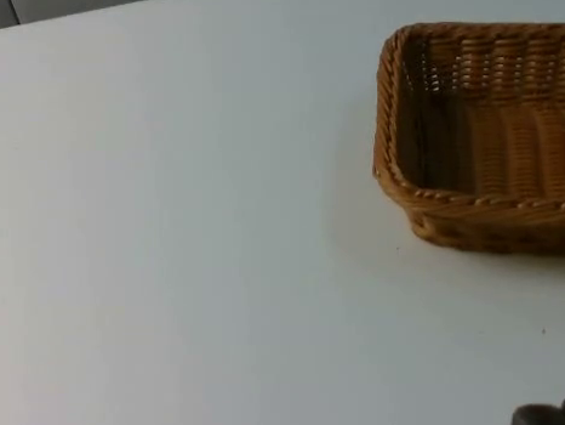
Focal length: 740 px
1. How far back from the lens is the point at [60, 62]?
I'd estimate 70.4 centimetres.
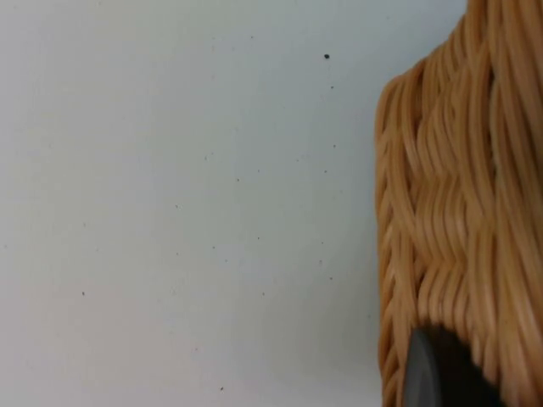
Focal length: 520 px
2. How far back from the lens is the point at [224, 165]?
I'd estimate 21.1 centimetres.
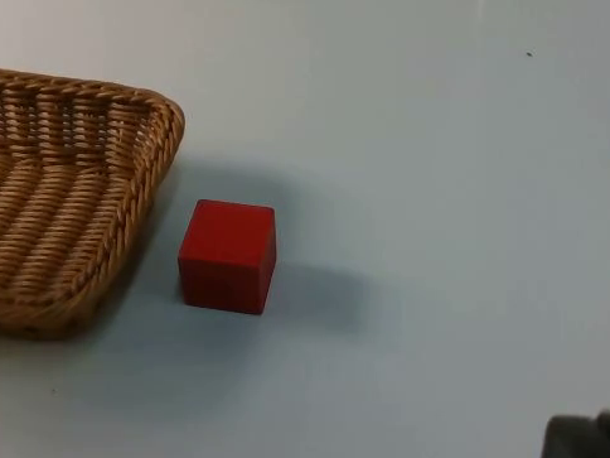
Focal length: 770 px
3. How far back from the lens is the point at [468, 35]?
I'd estimate 70.1 centimetres.
